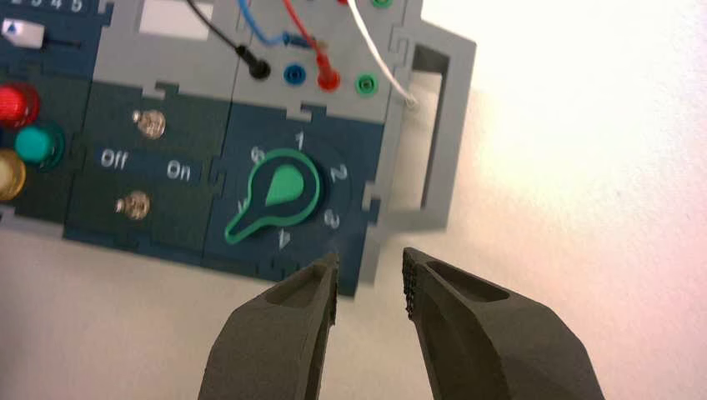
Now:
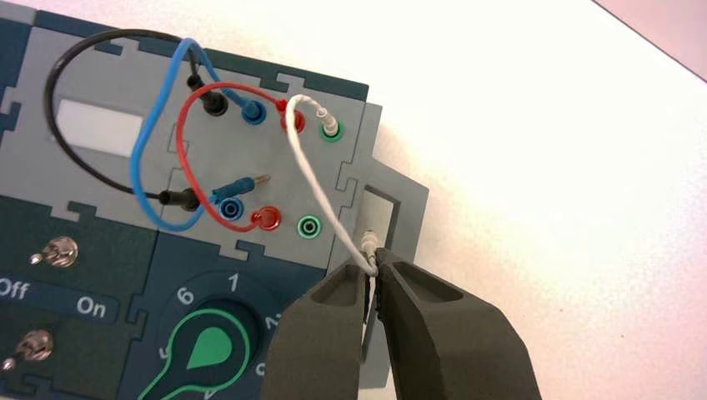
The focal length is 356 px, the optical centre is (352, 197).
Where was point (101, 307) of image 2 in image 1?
[187, 170]
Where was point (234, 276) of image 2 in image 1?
[300, 135]
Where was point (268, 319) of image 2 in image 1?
[333, 172]
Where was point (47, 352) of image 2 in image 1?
[145, 210]
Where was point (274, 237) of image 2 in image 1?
[335, 97]
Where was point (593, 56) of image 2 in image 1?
out of view
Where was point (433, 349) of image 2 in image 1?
on the gripper
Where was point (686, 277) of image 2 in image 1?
out of view
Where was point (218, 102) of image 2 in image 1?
out of view
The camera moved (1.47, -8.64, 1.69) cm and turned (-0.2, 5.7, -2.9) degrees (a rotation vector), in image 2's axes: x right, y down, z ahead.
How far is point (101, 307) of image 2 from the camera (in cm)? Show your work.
In image 1: (187, 170)
Lens distortion: small
With the camera's turn undone = (187, 170) rotated by (0.2, -5.7, 2.9) degrees = (143, 158)
Parallax in y = 158 - 307 = -149 px
Pixels from centre = 158 - 197 = -39 px
Depth = (focal length × move down - pixels from centre × move ahead) / parallax = (356 × (-8.64) - (-39) × 1.69) / (-149) = (-3075.84 - (-65.91)) / (-149) = -3009.93 / (-149) = 20.2 cm
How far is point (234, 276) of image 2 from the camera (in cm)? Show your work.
In image 1: (300, 135)
Lens distortion: small
With the camera's turn undone = (300, 135) rotated by (0.2, -5.7, 2.9) degrees = (266, 129)
Parallax in y = 129 - 276 = -147 px
Pixels from centre = 129 - 197 = -68 px
Depth = (focal length × move down - pixels from centre × move ahead) / parallax = (356 × (-8.64) - (-68) × 1.69) / (-147) = (-3075.84 - (-114.92)) / (-147) = -2960.92 / (-147) = 20.1 cm
